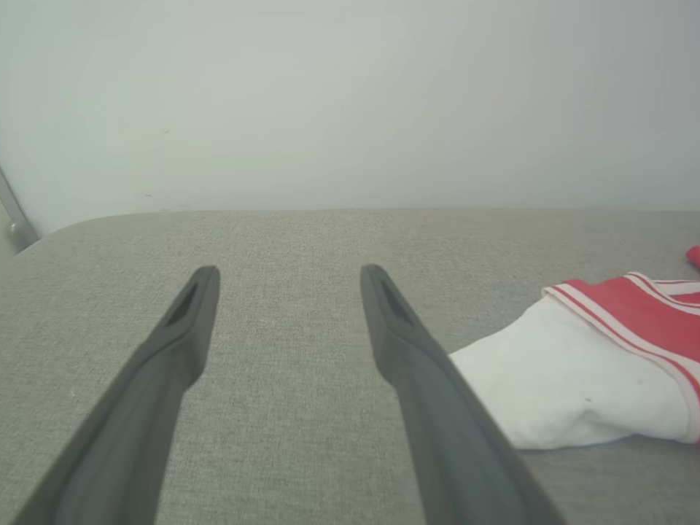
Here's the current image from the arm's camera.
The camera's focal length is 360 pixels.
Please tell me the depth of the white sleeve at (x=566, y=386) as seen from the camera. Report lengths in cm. Approximately 18.5 centimeters.
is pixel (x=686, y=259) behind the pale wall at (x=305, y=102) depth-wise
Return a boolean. false
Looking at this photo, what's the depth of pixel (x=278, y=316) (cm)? The camera is 25.3 centimeters from pixel (x=278, y=316).
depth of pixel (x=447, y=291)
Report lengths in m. Its depth is about 0.281 meters.
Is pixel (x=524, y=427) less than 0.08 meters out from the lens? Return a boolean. false
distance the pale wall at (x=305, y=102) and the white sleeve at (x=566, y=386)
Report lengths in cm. About 48.2 centimeters.
